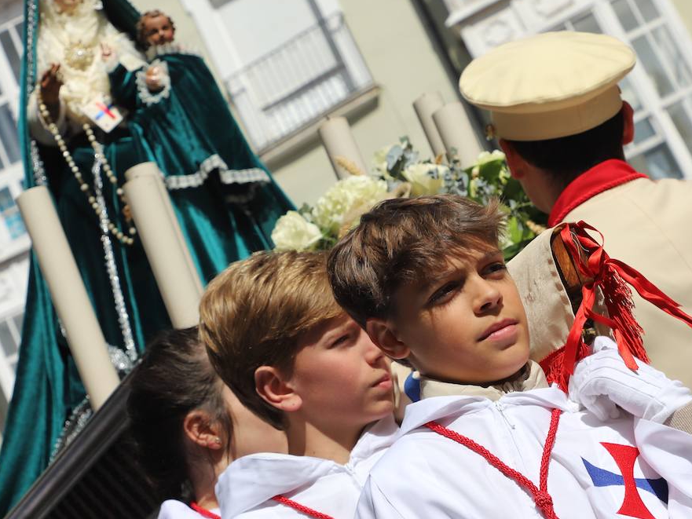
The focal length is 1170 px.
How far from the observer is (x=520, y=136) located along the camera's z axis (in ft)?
8.66

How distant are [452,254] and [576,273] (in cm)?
23

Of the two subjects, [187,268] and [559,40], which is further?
[187,268]

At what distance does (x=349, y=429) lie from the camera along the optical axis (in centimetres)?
248

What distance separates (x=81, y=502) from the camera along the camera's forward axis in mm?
4141

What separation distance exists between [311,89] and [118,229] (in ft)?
33.0

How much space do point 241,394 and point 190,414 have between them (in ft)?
1.32

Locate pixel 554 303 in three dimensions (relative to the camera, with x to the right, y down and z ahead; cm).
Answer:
(38, 8, 212)

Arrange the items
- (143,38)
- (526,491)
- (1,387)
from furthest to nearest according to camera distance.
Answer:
(1,387) > (143,38) > (526,491)

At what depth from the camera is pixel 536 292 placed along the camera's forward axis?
7.13ft

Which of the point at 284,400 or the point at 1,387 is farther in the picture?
the point at 1,387

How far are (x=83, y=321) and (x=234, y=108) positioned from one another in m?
10.7

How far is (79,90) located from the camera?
16.2 feet

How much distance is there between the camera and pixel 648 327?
2.33 meters

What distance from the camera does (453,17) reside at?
1402 cm

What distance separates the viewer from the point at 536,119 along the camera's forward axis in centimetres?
259

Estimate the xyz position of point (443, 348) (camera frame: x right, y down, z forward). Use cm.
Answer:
(17, 16, 205)

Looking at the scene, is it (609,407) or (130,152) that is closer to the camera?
(609,407)

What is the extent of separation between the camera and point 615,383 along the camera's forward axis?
188 cm

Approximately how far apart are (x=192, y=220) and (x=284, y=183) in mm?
9826

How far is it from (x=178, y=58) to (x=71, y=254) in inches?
39.1

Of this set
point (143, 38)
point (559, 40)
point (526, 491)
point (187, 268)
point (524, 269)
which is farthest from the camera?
point (143, 38)

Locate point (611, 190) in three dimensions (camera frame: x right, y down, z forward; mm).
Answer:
(563, -147, 2494)
